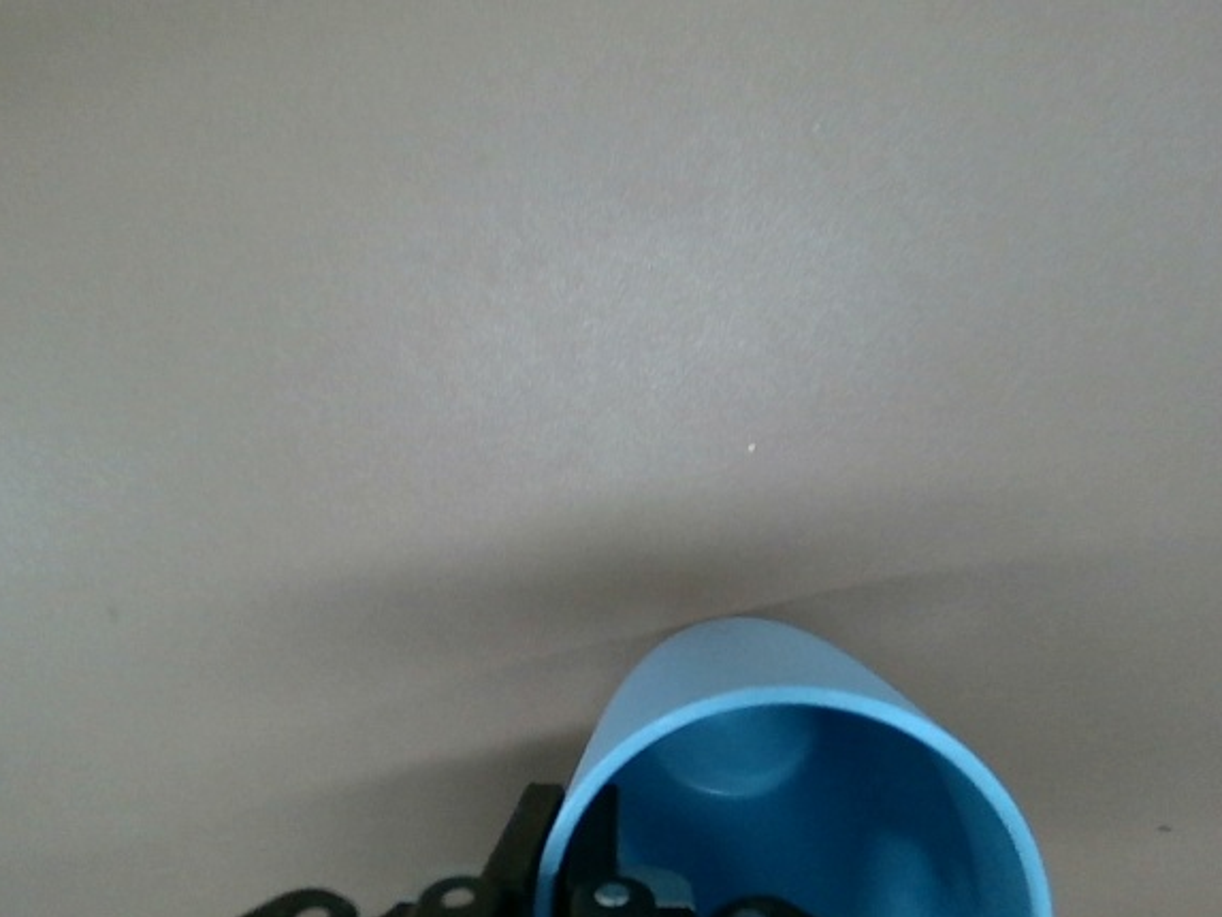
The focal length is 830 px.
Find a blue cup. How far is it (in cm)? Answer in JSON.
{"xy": [770, 768], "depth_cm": 22.7}
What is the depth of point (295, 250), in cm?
21.4
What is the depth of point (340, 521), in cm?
22.3
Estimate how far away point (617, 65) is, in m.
0.206
